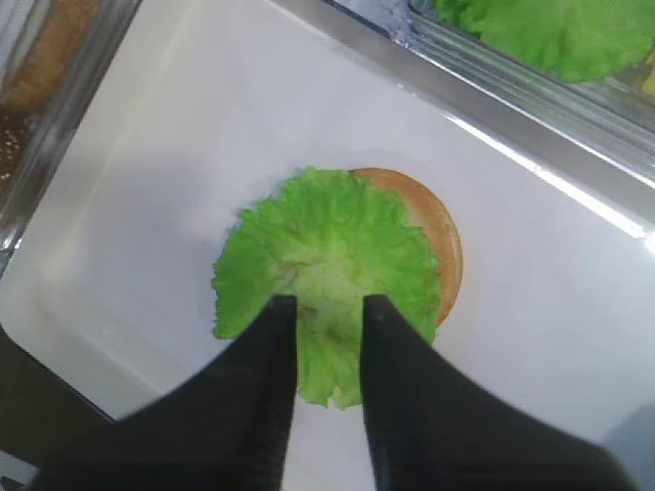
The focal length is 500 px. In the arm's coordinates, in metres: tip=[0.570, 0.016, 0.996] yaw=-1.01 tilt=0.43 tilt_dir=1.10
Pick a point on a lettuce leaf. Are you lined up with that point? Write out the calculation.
Lettuce leaf: pixel (331, 242)
Spot straight below the gripper: (387, 277)
Offset right in the image ~ -0.028 m
Offset up in the image ~ 0.017 m
Image right, in the arm's axes = (cos(yaw), sin(yaw)) = (cos(-1.01), sin(-1.01)) = (0.532, -0.847)
Image up, in the arm's axes = (-sin(yaw), cos(yaw)) = (0.847, 0.532)
Move = offset right * image right + offset up * image up = -0.028 * (0.532, -0.847) + 0.017 * (0.847, 0.532) = (0.000, 0.033) m
Target = tip + move = (0.570, 0.016) + (0.000, 0.033) = (0.570, 0.049) m
Distance to move = sqrt(0.000**2 + 0.033**2) = 0.033 m
Lined up (within 0.02 m)? 0.033 >= 0.02, so no
